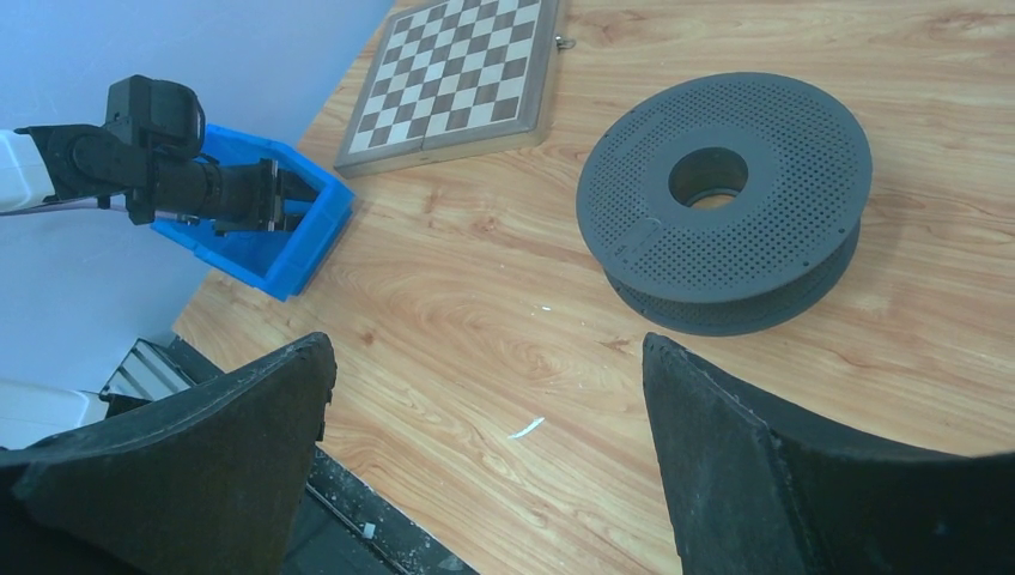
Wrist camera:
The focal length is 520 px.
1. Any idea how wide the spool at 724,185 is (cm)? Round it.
19 cm
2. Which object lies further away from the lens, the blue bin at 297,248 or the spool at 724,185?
the blue bin
